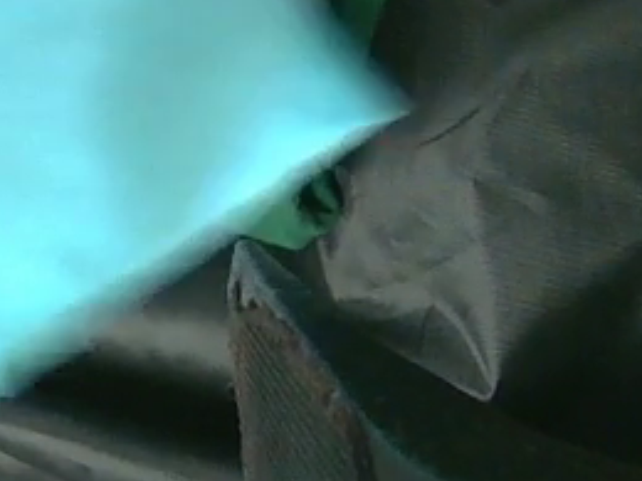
Input: what is distance of the point at 75,188 to the camera
Use meters.
Output: 0.204
Input: Is the separation between the point at 3,445 and the camera under 0.2 m?
Output: no
Input: Tell me how far into the scene the point at 329,94 sits, measured from the camera. Use meters.
Output: 0.235
Input: How much distance separates the camera from the point at 267,388? Use meters.
Output: 0.113
